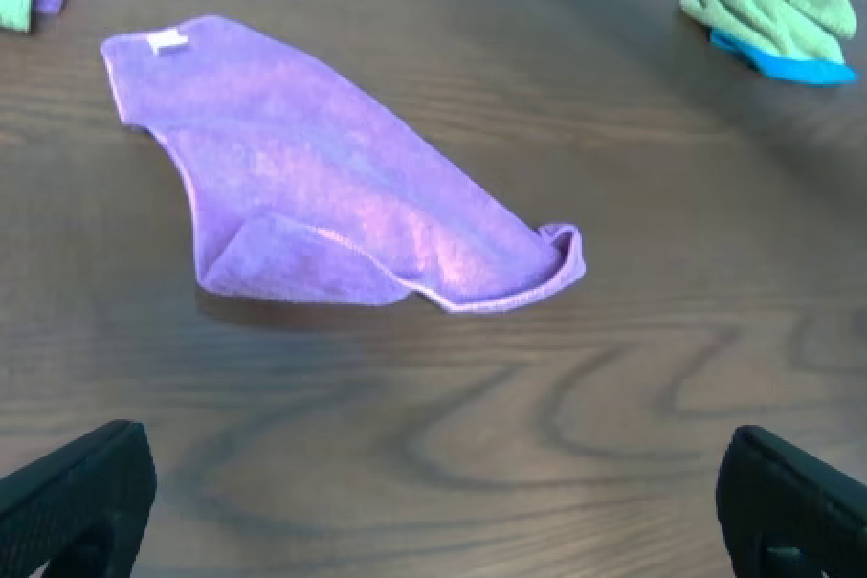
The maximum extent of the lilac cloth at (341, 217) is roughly 282 mm.
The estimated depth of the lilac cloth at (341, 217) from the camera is 388 mm.
